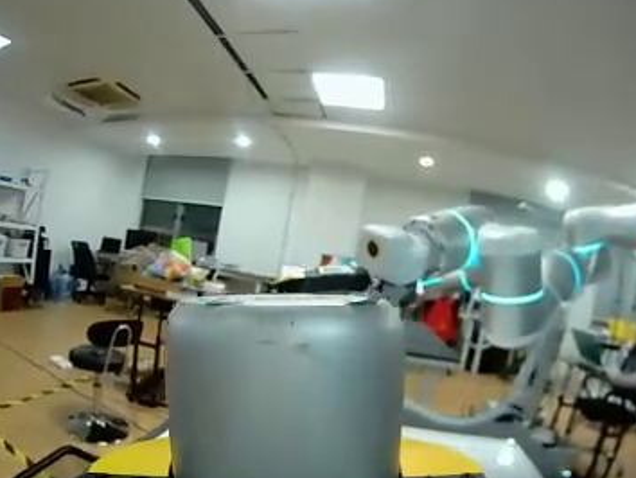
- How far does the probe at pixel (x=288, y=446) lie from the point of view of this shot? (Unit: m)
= 0.063
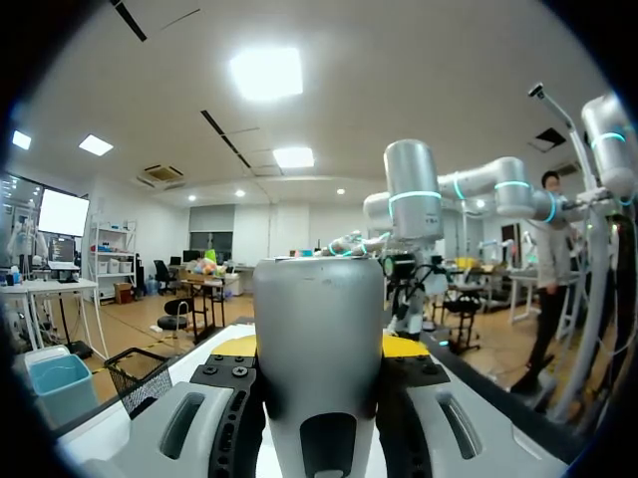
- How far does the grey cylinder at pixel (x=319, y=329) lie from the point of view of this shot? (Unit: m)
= 0.065
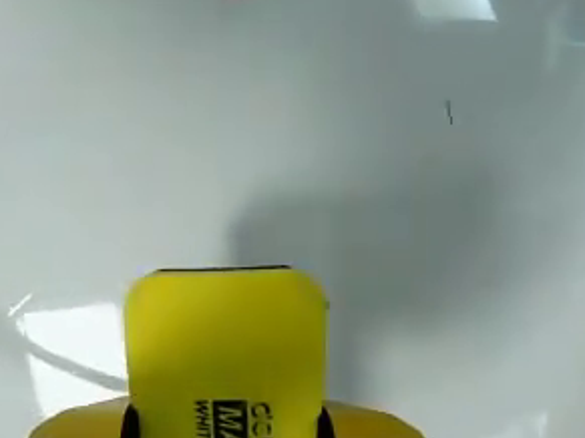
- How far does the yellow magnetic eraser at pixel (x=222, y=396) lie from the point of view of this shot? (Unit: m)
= 0.090
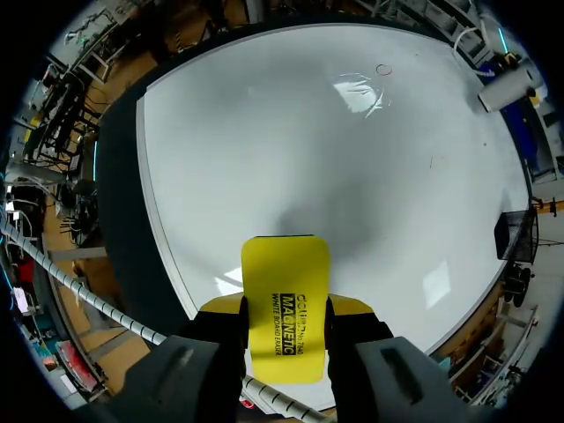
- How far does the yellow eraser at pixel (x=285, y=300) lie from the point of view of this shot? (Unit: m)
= 0.089
